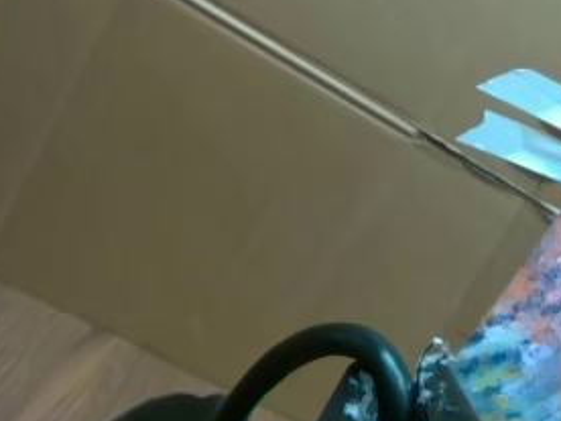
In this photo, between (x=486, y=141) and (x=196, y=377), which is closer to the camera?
(x=486, y=141)

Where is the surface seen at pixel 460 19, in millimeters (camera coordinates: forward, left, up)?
(749, -212, 227)

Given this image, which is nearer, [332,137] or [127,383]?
[332,137]

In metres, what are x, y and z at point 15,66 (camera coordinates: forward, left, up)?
(0.837, 0.305, 0.171)

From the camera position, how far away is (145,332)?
3.071 feet

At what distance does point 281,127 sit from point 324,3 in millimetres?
158

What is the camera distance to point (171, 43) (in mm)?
803

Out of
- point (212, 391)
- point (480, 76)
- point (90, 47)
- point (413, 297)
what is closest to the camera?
point (480, 76)

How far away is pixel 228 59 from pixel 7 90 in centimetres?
26.4

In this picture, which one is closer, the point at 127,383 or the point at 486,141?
the point at 486,141

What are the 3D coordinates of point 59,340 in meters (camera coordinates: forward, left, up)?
(0.887, 0.262, -0.156)

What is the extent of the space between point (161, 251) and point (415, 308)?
1.105 feet

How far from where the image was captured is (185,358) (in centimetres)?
94.2

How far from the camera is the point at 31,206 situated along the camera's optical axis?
89.4 centimetres

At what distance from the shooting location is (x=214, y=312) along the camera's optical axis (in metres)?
0.91

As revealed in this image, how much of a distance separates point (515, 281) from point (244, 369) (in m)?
0.38

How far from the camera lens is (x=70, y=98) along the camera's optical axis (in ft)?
2.76

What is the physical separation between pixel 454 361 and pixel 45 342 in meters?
0.52

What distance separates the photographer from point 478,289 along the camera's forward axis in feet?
2.83

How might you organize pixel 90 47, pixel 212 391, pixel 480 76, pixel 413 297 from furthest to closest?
pixel 212 391, pixel 413 297, pixel 90 47, pixel 480 76

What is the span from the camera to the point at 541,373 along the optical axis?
2.978 ft

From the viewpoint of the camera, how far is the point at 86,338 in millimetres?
911

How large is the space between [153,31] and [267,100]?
152mm
